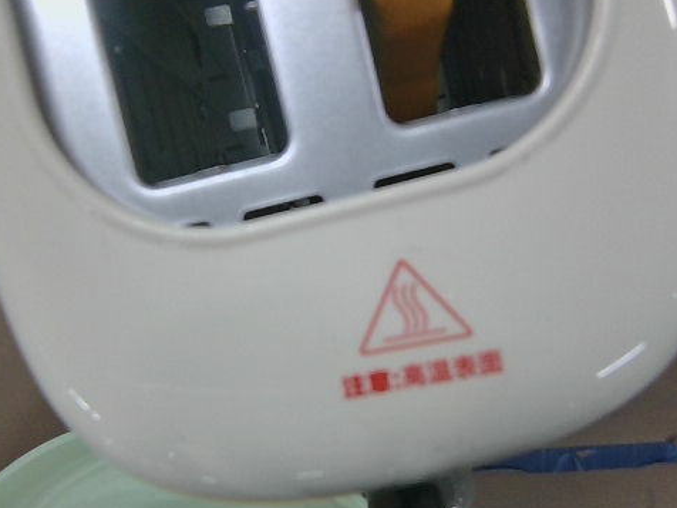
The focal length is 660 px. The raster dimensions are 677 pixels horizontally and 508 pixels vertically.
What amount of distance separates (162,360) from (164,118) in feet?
0.156

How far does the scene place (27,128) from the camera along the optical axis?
0.354ft

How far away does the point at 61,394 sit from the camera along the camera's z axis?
111mm

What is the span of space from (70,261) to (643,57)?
9.6 centimetres

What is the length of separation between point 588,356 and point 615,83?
43mm

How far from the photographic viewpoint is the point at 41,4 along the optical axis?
0.364 feet

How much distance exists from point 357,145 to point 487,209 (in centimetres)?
2.4

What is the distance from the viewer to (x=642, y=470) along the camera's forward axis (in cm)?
25.5

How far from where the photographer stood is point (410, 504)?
14.1cm

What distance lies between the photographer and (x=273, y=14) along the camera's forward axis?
109mm

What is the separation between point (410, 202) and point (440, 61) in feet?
0.111

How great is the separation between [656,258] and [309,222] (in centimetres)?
5.6

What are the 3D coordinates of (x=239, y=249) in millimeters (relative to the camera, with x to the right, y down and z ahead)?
(-16, -1, 106)

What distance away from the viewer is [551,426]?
4.22 inches

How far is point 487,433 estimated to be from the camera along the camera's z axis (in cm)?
10.6

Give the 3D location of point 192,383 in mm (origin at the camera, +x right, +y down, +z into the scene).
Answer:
(-24, 21, 107)

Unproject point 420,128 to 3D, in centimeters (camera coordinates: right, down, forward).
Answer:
(1.4, -2.1, 10.9)

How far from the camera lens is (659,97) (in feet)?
0.335
